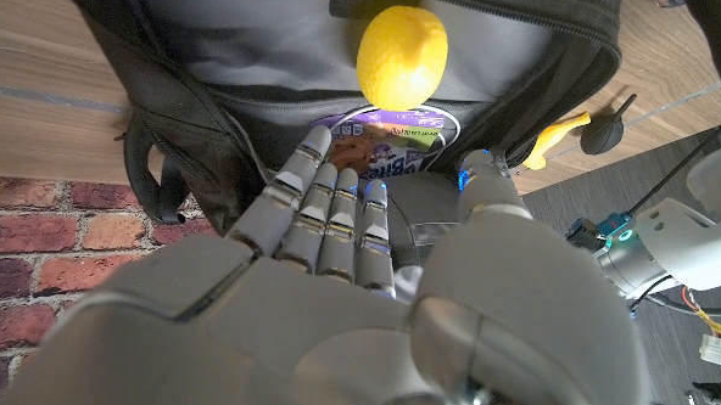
Operator: Judge whether the purple-and-white packet at <386, 134> lies more than 20 cm away from the camera. Answer yes or no. If it isn't there, say 'unknown'.
Robot: yes
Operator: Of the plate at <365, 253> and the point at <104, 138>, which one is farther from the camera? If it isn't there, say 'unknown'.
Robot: unknown
